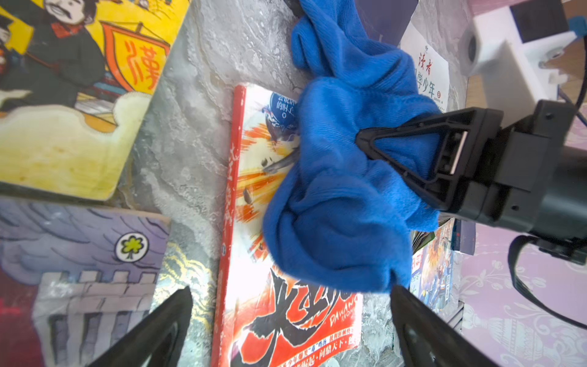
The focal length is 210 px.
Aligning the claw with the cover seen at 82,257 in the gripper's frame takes 8.9 centimetres left and 2.1 centimetres up.
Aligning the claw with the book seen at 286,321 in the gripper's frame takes 0.4 centimetres left and 7.7 centimetres down.
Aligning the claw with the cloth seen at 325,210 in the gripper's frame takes 2.1 centimetres right and 1.4 centimetres up.
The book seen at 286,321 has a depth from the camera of 16.1 centimetres.
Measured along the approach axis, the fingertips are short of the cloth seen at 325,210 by 4.5 centimetres.
